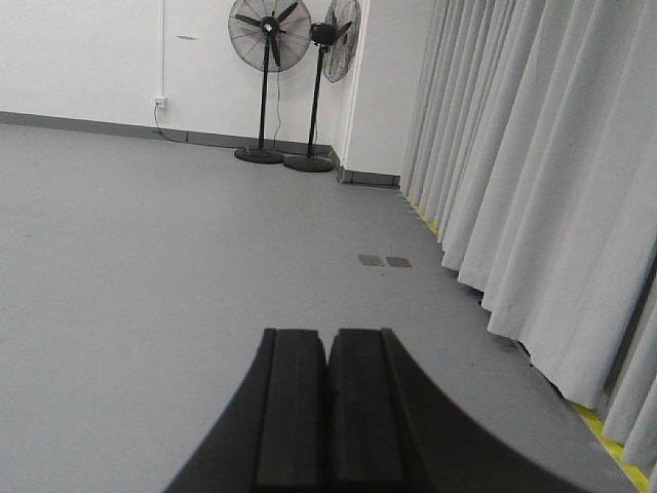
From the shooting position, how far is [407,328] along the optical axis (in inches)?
75.57

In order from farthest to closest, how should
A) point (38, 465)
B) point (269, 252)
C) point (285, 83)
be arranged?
1. point (285, 83)
2. point (269, 252)
3. point (38, 465)

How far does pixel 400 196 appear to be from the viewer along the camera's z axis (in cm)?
351.4

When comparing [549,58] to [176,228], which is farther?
[176,228]

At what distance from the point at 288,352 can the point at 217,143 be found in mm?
4295

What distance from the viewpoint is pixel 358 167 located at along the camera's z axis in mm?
3645

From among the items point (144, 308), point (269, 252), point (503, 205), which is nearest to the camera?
point (144, 308)

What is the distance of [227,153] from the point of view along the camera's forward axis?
4.058 metres

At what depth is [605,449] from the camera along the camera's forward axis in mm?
1445

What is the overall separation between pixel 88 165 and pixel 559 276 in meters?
2.871

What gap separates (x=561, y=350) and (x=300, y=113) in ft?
9.915

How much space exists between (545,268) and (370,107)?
79.46 inches

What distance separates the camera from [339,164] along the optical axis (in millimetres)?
3818

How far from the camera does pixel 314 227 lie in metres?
2.770

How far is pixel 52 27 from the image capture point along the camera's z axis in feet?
12.570

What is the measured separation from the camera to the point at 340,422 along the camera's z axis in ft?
0.299

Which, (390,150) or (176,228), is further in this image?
(390,150)

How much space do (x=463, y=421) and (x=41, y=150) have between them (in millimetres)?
3973

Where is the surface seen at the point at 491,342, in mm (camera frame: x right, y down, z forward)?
(593, 414, 1899)

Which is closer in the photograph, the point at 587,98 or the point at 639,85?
the point at 639,85

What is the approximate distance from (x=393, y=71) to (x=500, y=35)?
46.90 inches

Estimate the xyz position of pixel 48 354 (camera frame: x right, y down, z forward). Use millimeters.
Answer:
(-837, 368, 1521)

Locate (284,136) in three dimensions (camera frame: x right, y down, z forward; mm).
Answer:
(-383, -787, 4228)
